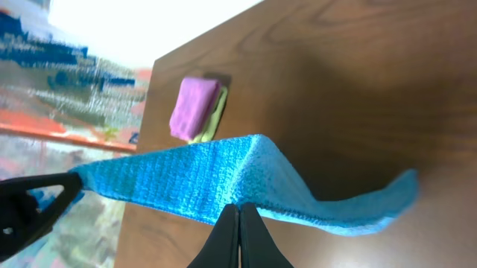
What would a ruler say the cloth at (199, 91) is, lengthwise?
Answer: 14.9cm.
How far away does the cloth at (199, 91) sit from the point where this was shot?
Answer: About 55.5cm from the camera.
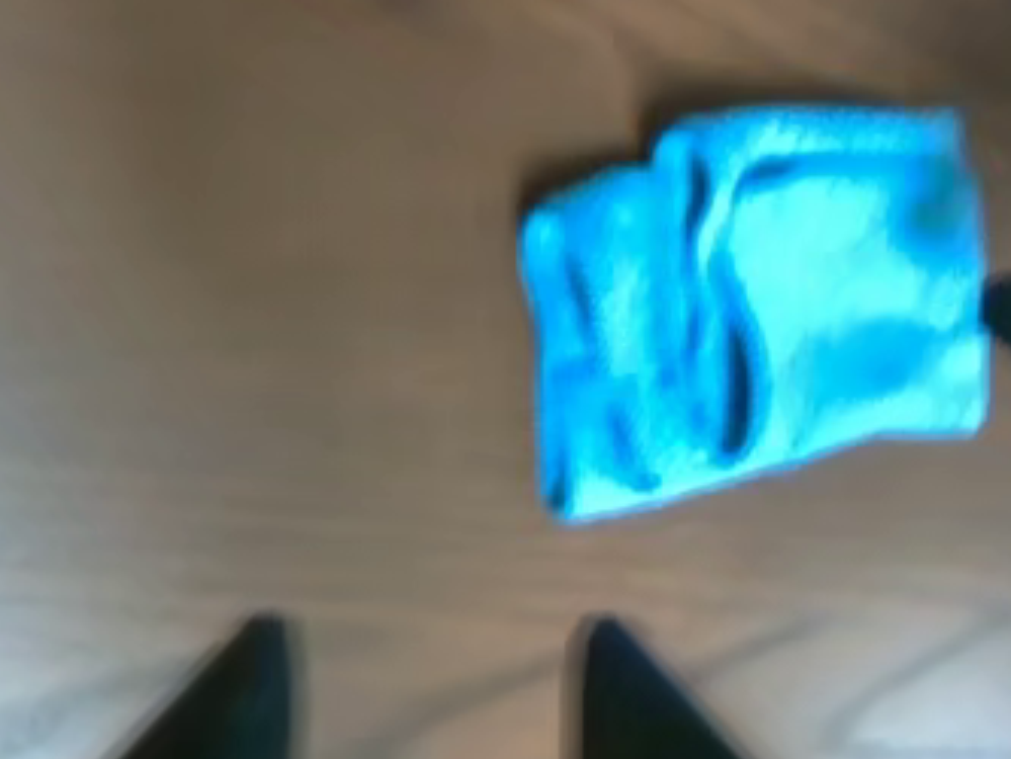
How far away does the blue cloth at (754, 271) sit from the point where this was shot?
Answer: About 29.7cm from the camera.
